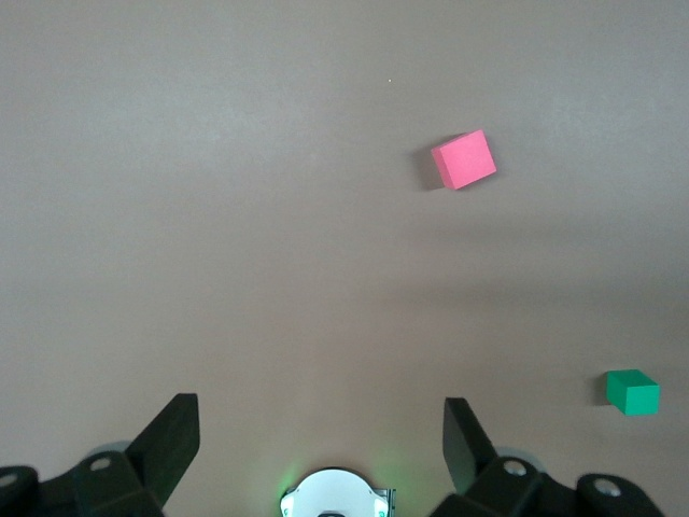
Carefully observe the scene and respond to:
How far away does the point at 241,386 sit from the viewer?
27.04 inches

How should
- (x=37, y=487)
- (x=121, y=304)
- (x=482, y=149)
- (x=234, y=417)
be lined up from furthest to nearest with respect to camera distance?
1. (x=234, y=417)
2. (x=121, y=304)
3. (x=482, y=149)
4. (x=37, y=487)

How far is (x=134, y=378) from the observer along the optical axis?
2.250 feet

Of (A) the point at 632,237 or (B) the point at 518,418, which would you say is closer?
(A) the point at 632,237

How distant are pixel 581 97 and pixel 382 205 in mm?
316

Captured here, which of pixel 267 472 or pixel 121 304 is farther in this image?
pixel 267 472

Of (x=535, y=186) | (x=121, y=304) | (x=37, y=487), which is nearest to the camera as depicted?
(x=37, y=487)

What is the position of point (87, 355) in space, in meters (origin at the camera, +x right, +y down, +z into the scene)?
(-0.426, 0.152, 0.677)

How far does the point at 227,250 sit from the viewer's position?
2.083ft

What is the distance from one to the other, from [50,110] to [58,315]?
312 millimetres

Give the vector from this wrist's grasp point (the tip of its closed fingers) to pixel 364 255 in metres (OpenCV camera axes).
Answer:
(0.035, -0.073, 0.471)

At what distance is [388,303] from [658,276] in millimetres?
419

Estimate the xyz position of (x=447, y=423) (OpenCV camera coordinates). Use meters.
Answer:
(0.036, 0.057, 0.149)

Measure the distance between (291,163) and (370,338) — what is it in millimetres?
297

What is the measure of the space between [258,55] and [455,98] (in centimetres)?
28.0

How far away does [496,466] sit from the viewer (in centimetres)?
10.6

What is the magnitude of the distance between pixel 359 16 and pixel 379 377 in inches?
21.05

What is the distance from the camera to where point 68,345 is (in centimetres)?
67.4

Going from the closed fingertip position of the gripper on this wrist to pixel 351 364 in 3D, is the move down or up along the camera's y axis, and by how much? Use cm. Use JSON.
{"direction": "down", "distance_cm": 10.2}

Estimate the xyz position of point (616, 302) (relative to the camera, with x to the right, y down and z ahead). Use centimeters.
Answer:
(42.0, 6.1, 64.8)

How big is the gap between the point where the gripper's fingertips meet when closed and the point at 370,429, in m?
0.58

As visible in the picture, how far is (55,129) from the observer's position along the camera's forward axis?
0.60 meters

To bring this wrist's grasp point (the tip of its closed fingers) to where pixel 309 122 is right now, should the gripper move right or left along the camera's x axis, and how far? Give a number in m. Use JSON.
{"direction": "left", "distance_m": 0.044}

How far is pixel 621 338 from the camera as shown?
66.1 cm

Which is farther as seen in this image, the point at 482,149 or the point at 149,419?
the point at 149,419

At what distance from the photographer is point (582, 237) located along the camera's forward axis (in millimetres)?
625

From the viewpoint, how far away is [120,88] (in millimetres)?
584
